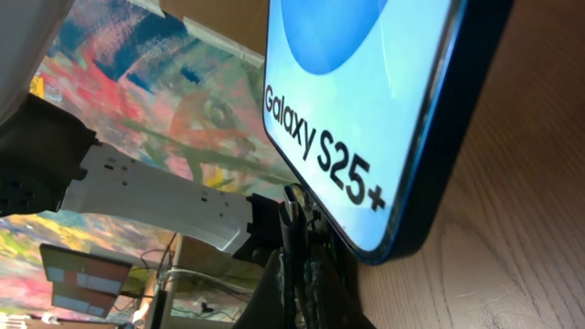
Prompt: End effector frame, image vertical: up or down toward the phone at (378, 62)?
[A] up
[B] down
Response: [A]

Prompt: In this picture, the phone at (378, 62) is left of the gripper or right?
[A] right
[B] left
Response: [A]

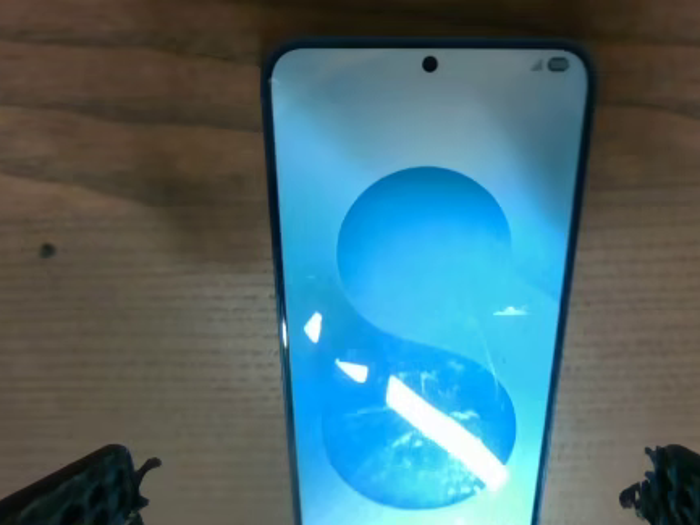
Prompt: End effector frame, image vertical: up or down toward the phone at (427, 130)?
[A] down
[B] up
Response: [B]

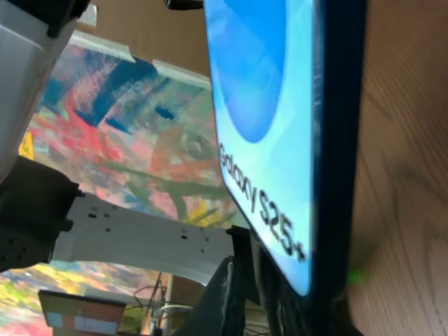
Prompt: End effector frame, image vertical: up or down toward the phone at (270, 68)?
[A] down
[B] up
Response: [B]

